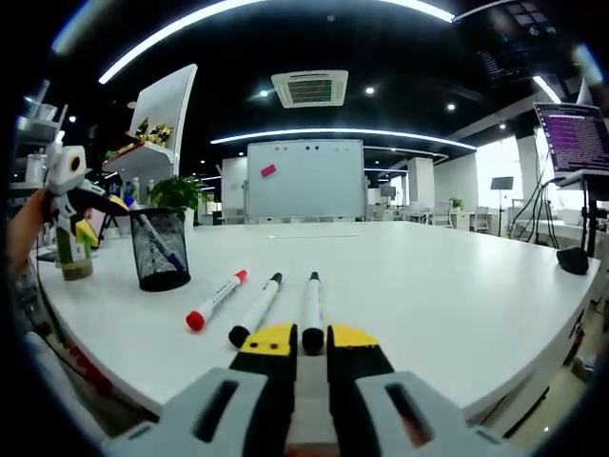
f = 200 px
The whiteboard seen at <318, 180>, length end to end?
Answer: 88.6 cm or so.
What's the length of the vector from the potted plant seen at <174, 192> to the whiteboard seen at <318, 180>?
Answer: They're about 97.6 cm apart.
closest to cam between the red-capped marker seen at <202, 314> and the whiteboard seen at <318, 180>?
Answer: The red-capped marker is nearer.
depth from camera for the potted plant seen at <174, 192>
Answer: Looks like 81.6 cm.
